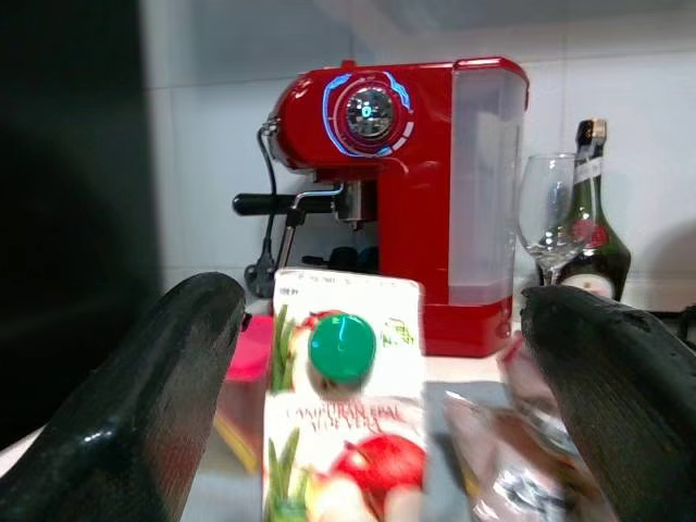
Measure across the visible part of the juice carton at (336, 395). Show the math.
Actual size ≈ 6.7 cm
Opposite edges: (265, 395), (422, 395)
Apparent size = 422 − 265 = 157 px
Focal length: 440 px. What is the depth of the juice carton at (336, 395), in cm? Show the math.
Distance = focal length × actual size ÷ apparent size = 440 × 6.7 ÷ 157 = 18.8 cm
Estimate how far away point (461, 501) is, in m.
0.20
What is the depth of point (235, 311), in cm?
9.5
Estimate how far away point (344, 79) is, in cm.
40.8
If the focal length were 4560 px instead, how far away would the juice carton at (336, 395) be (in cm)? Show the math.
Distance = focal length × actual size ÷ apparent size = 4560 × 6.7 ÷ 157 = 194.6 cm
